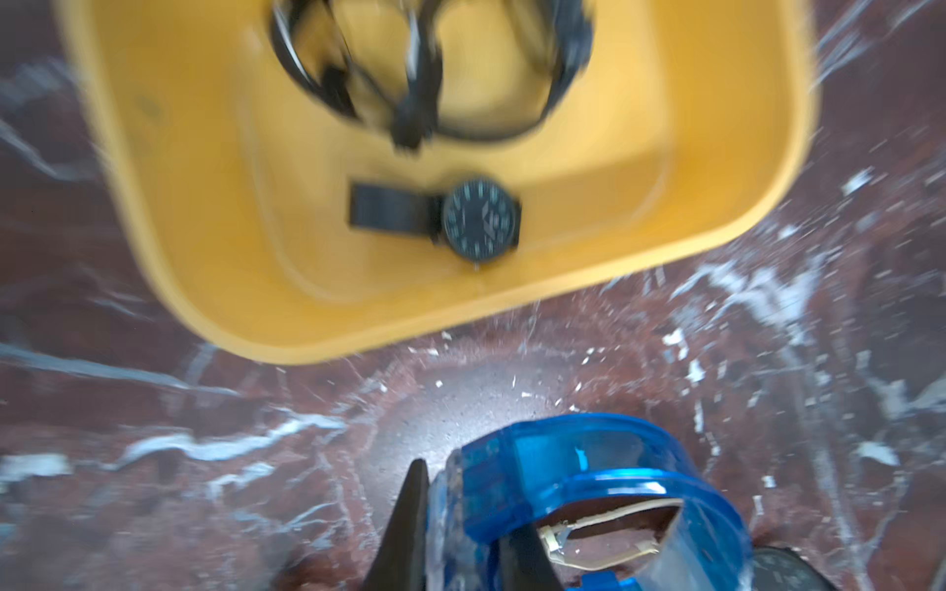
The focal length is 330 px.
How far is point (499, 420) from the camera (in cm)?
19.0
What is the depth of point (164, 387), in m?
0.176
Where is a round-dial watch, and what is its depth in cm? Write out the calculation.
Location: (482, 216)
Endpoints: (349, 220), (520, 220)
Apparent size = 520 - 349 = 171 px
Physical size ≈ 8.4 cm
Distance from the camera = focal length × physical size / apparent size = 330 × 8.4 / 171 = 16.2 cm
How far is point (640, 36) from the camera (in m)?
0.176
